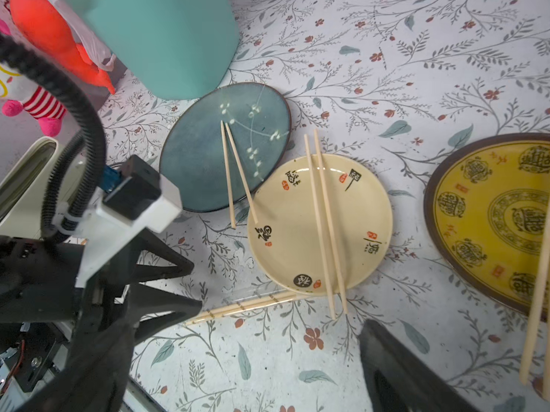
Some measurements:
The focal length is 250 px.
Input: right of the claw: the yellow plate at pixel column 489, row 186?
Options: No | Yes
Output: Yes
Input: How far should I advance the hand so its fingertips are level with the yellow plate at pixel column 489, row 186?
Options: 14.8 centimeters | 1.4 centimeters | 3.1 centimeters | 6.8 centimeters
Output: 14.8 centimeters
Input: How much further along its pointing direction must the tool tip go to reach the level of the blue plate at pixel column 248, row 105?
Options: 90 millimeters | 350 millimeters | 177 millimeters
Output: 350 millimeters
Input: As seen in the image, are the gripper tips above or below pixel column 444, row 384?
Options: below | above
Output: above
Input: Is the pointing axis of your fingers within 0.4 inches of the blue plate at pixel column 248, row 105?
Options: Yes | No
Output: No
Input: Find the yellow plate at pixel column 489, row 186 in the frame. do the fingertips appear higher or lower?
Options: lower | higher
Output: lower
